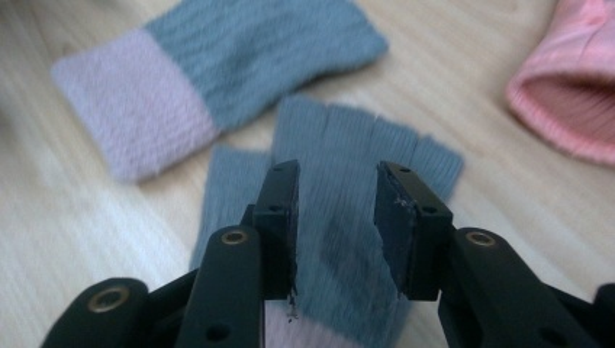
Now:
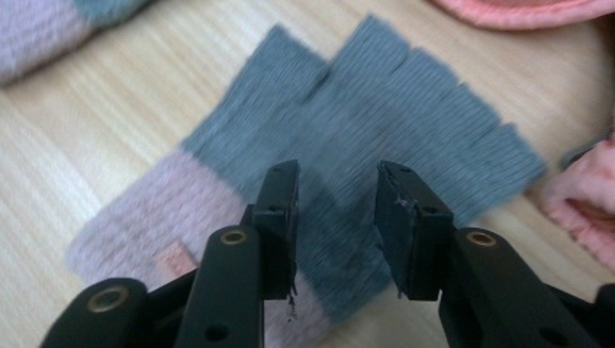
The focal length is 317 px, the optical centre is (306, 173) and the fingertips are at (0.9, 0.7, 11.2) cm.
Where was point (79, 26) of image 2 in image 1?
[212, 134]
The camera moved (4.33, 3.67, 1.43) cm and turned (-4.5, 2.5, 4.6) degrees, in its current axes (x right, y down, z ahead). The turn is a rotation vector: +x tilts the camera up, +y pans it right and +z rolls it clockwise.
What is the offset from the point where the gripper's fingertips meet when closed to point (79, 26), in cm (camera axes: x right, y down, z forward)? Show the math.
In image 1: (212, 134)
Lens distortion: small
Without the rotation = (212, 134) rotated by (4.5, -2.5, -4.6) degrees = (192, 116)
Disparity in x = 192 - 79 = 113 px
Pixels from centre = 192 - 306 = -114 px
Depth = (focal length * move right - pixels from centre * move ahead) / disparity = (317 * 4.33 - (-114) * 1.43) / 113 = (1372.61 - (-163.02)) / 113 = 1535.63 / 113 = 13.6 cm
Right of the camera = (x - centre x) * depth / focal length = (79 - 306) * 13.6 / 317 = -9.7 cm
Down from the camera = (y - centre y) * depth / focal length = (26 - 173) * 13.6 / 317 = -6.3 cm
Offset = (right, down, depth) - fingertips = (-9.7, -6.3, 13.6) - (0.9, 0.7, 11.2) = (-10.6, -7.0, 2.4) cm
Would the fingertips close on that exact spot? no
